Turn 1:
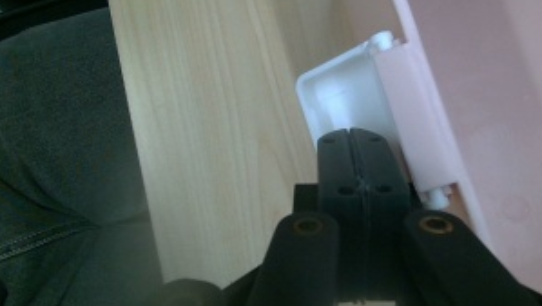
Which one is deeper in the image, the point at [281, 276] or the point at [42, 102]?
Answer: point at [42, 102]
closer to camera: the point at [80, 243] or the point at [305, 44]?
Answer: point at [305, 44]
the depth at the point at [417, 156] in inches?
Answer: 2.8
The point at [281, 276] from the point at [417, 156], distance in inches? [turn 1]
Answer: 1.3
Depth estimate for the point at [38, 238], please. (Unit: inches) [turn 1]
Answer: 13.0
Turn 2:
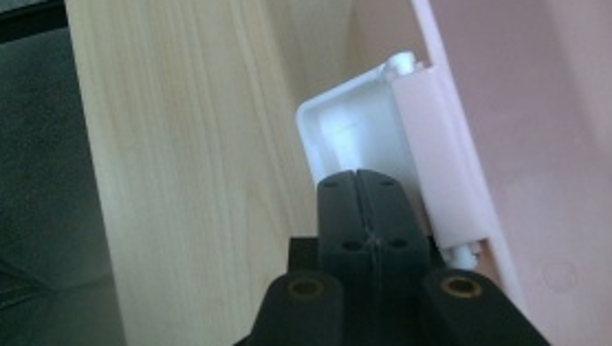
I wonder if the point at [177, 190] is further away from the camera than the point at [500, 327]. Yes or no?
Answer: Yes
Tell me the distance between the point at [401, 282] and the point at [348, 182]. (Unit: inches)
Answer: 1.4
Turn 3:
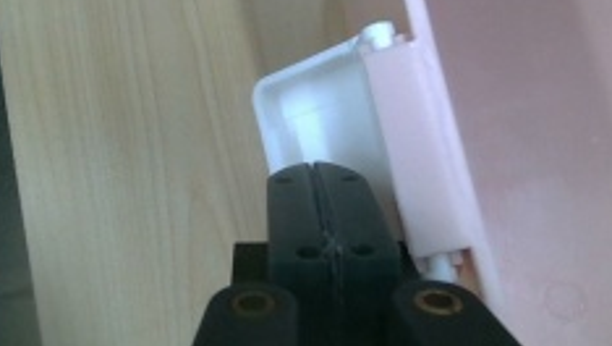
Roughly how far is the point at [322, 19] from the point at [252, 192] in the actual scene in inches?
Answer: 2.8
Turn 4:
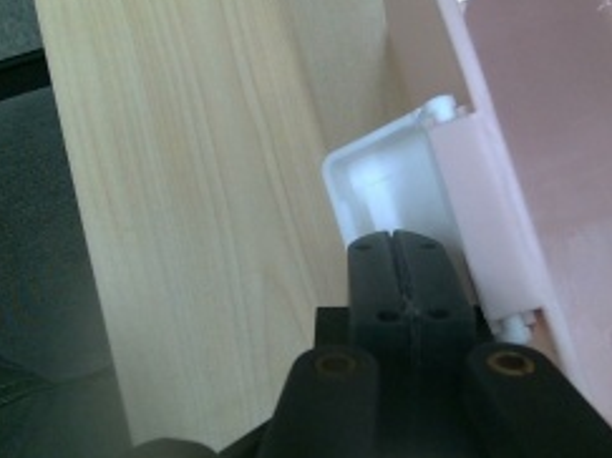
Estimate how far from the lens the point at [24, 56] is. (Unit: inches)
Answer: 16.8
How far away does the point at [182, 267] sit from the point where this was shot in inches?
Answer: 8.9
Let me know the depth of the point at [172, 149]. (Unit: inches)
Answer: 9.0
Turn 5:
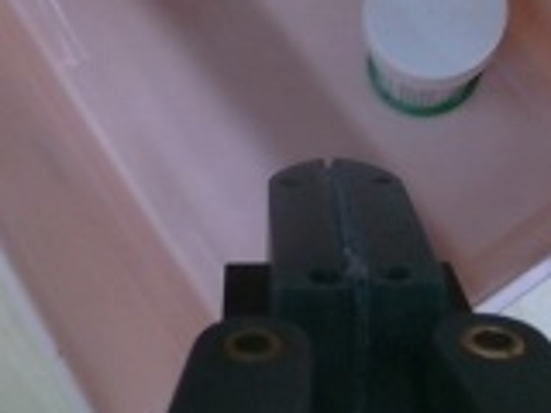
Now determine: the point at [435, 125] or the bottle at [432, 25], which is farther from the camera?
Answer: point at [435, 125]
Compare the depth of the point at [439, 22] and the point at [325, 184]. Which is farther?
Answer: point at [439, 22]
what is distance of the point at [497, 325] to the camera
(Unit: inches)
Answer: 3.1
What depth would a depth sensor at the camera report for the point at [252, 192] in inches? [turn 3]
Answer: 8.5
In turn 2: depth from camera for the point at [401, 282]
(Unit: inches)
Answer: 3.1
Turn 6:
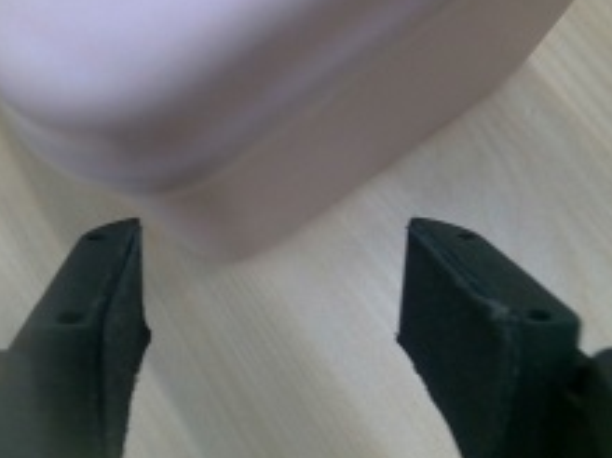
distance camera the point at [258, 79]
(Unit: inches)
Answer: 3.8
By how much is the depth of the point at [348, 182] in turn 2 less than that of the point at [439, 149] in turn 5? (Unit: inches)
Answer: 5.9
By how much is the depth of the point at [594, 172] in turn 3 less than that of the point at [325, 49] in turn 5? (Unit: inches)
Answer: 2.5
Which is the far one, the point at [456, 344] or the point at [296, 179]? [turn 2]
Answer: point at [296, 179]
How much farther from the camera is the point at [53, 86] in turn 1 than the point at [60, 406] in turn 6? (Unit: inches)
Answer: 9.9
